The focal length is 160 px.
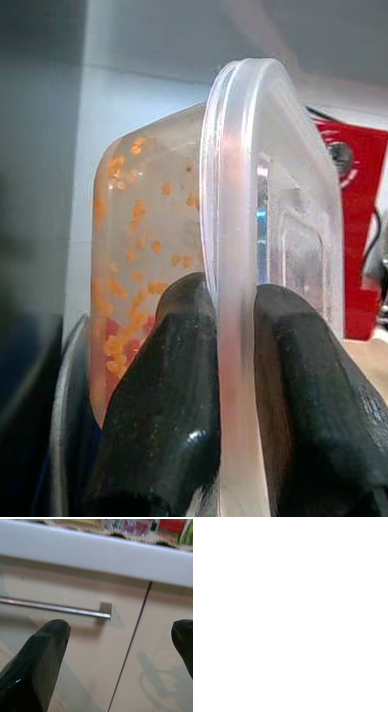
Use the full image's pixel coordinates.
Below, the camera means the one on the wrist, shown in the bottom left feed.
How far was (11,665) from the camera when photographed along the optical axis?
6.2 centimetres

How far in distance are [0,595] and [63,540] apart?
111 millimetres

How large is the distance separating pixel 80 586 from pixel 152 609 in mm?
101

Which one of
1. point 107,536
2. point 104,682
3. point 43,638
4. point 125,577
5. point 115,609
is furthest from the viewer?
point 104,682

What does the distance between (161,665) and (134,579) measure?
173 millimetres

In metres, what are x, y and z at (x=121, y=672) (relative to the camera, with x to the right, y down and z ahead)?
(0.046, 0.104, 0.299)

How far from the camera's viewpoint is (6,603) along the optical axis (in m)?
0.21

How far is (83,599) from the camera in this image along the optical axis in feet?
0.71

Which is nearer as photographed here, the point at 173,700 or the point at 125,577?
the point at 125,577

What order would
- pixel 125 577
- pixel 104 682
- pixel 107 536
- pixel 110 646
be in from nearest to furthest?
pixel 107 536 < pixel 125 577 < pixel 110 646 < pixel 104 682

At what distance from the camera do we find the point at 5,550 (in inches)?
7.13

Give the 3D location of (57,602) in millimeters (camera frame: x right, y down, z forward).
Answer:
(-52, -17, 223)

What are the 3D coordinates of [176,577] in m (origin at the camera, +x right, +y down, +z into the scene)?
(0.091, -0.043, 0.179)

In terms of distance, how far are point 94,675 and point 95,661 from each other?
40 mm

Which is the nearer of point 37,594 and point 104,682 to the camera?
point 37,594

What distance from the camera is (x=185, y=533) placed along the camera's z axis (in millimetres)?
184

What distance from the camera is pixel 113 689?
1.090 feet

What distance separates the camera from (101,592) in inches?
8.22

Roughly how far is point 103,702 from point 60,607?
26.2 centimetres

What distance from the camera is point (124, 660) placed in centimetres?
28.1

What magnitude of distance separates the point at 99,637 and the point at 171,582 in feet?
0.43

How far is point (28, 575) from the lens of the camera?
0.20 meters

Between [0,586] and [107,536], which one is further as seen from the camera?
[0,586]
